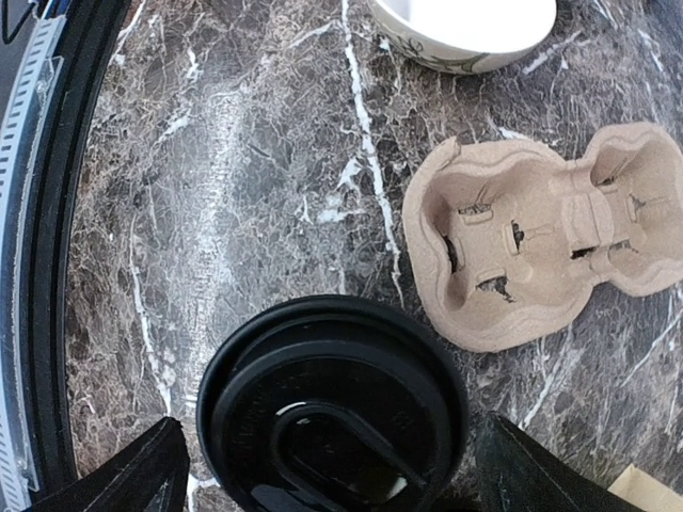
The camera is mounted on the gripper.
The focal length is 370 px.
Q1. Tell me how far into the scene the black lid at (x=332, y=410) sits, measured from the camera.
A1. Looks like 0.091 m.

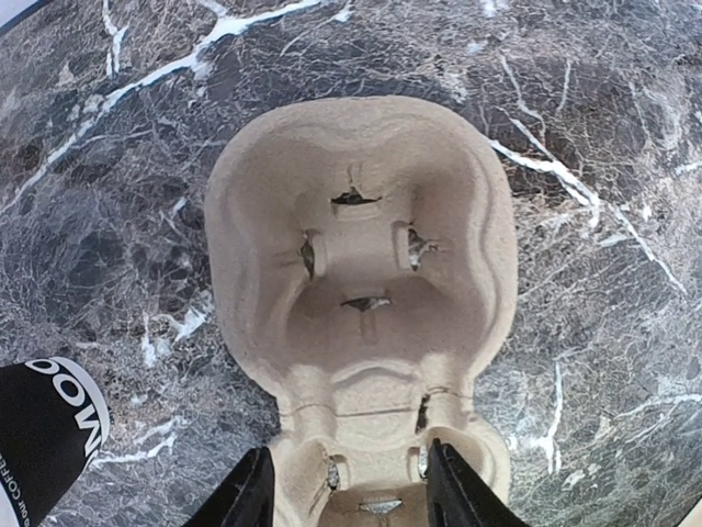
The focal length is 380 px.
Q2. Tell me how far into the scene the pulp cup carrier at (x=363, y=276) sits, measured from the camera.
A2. Looks like 0.165 m.

